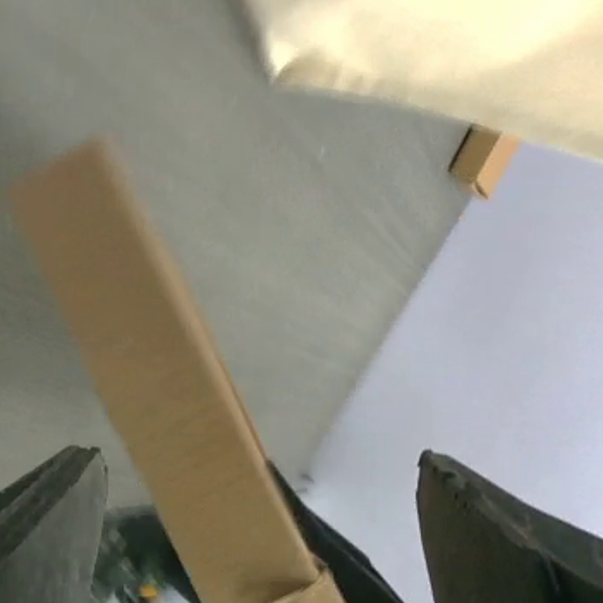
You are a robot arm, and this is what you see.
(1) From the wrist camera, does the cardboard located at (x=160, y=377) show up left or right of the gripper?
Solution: left
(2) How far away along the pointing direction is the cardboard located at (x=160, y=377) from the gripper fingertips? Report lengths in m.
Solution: around 0.038 meters
